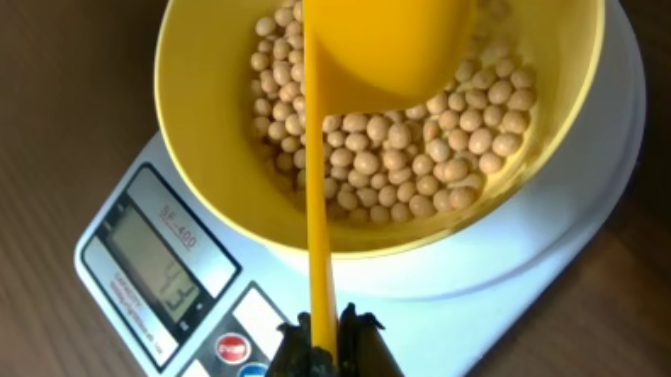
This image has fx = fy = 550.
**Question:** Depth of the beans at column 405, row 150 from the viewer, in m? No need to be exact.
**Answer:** about 0.17 m

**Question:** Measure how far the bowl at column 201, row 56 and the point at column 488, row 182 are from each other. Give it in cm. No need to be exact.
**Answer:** about 9 cm

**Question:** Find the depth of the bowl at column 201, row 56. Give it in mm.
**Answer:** about 168 mm

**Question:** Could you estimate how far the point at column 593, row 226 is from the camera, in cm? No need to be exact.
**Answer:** about 17 cm

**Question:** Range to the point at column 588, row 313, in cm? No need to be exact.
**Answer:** about 18 cm

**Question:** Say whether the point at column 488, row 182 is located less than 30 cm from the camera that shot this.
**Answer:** yes

